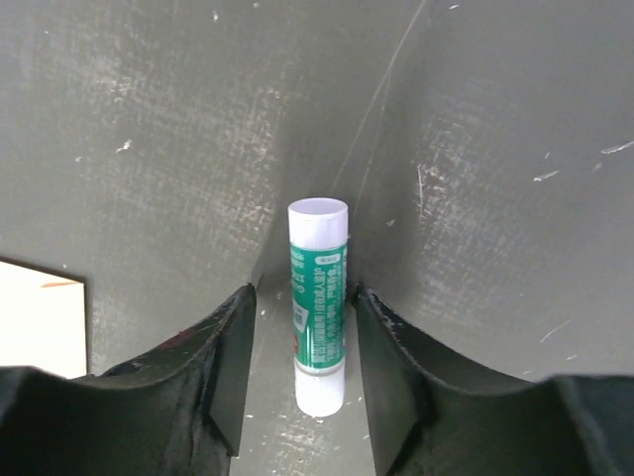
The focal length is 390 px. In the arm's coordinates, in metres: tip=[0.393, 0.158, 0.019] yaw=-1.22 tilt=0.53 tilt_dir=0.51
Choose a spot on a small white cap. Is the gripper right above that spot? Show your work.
Small white cap: pixel (320, 394)
Spot straight below the gripper: (307, 294)
Error right in the image ≈ 0.007 m
Error up in the image ≈ -0.036 m
Image right, in the arm's axes = (cos(yaw), sin(yaw)) = (cos(-1.22), sin(-1.22)) = (0.344, -0.939)
Image up, in the arm's axes = (-sin(yaw), cos(yaw)) = (0.939, 0.344)
Move = error right × image right + error up × image up = 0.007 × (0.344, -0.939) + (-0.036) × (0.939, 0.344) = (-0.031, -0.019) m
Target = tip + move = (0.393, 0.158) + (-0.031, -0.019) = (0.362, 0.139) m
Distance to move = √((-0.031)² + (-0.019)²) = 0.036 m
Lined up (within 0.02 m)? 0.036 ≥ 0.02, so no
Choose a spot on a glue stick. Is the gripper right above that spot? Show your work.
Glue stick: pixel (318, 220)
Spot straight below the gripper: (307, 294)
Error right in the image ≈ 0.005 m
Error up in the image ≈ 0.034 m
Image right, in the arm's axes = (cos(yaw), sin(yaw)) = (cos(-1.22), sin(-1.22)) = (0.344, -0.939)
Image up, in the arm's axes = (-sin(yaw), cos(yaw)) = (0.939, 0.344)
Move = error right × image right + error up × image up = 0.005 × (0.344, -0.939) + 0.034 × (0.939, 0.344) = (0.034, 0.007) m
Target = tip + move = (0.393, 0.158) + (0.034, 0.007) = (0.427, 0.165) m
Distance to move = √(0.034² + 0.007²) = 0.035 m
Lined up (within 0.02 m)? 0.035 ≥ 0.02, so no
